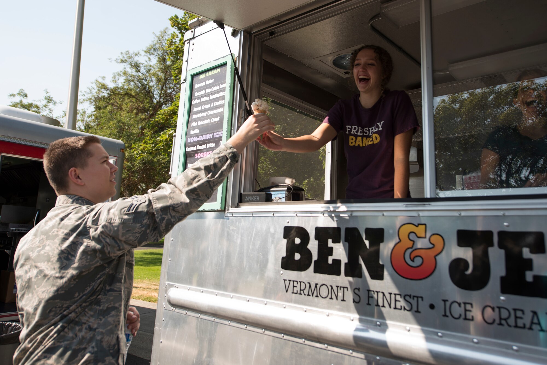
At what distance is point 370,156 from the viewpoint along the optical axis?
7.86 ft

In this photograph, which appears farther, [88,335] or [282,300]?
[282,300]

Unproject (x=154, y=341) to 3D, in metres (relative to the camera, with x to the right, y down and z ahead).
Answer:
(-0.89, 1.19, 2.91)

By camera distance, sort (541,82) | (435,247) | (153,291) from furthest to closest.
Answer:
(153,291)
(541,82)
(435,247)

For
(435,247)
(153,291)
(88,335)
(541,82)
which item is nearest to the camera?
(88,335)

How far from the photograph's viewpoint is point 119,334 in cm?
151

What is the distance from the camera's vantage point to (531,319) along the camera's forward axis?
1.47 m

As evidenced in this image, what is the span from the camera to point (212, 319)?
2.55 meters

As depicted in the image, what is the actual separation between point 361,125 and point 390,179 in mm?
412

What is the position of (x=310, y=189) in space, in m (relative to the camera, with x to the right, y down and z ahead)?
(0.40, 0.07, 4.19)

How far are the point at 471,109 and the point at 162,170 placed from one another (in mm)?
16164

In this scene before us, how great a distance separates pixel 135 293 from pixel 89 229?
8.88 meters

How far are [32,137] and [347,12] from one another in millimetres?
4357

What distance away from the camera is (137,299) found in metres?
8.80

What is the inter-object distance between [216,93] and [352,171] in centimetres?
123

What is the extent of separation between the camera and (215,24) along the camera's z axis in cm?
312

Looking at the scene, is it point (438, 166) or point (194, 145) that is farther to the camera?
point (194, 145)

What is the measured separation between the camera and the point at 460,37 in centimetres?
306

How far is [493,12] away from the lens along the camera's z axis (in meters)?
2.85

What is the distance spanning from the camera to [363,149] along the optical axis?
2426mm

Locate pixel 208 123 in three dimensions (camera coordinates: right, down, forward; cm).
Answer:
(-50, -45, 298)

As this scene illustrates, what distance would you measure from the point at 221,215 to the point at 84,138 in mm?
1168

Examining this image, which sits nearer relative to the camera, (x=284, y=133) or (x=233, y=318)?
(x=233, y=318)
